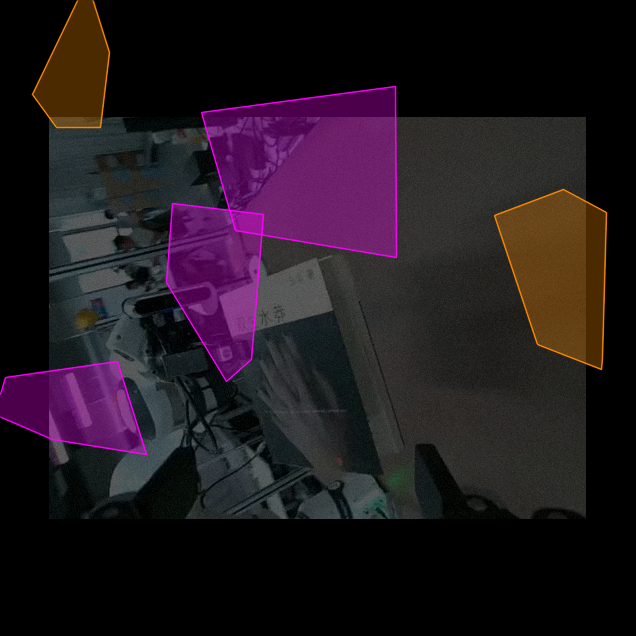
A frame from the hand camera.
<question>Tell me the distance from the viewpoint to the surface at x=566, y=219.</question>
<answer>The depth of the surface at x=566, y=219 is 43.5 cm.</answer>
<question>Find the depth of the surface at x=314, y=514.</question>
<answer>The camera's distance to the surface at x=314, y=514 comes out to 105.2 cm.</answer>
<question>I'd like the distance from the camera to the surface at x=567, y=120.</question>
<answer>In camera coordinates, the surface at x=567, y=120 has a depth of 40.3 cm.</answer>
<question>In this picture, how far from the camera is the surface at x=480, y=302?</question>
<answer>The range from the camera to the surface at x=480, y=302 is 58.4 cm.</answer>
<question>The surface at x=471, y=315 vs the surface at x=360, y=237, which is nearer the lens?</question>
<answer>Depth-wise, of the surface at x=471, y=315 and the surface at x=360, y=237, the nearer is the surface at x=471, y=315.</answer>
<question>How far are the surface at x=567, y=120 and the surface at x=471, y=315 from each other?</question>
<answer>The surface at x=471, y=315 lies at a distance from the surface at x=567, y=120 of about 29.9 cm.</answer>
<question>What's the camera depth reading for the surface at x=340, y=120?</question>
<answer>From the look of it, the surface at x=340, y=120 is 74.7 cm from the camera.</answer>
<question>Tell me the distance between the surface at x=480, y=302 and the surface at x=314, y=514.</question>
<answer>The 3D distance between the surface at x=480, y=302 and the surface at x=314, y=514 comes to 79.7 cm.</answer>
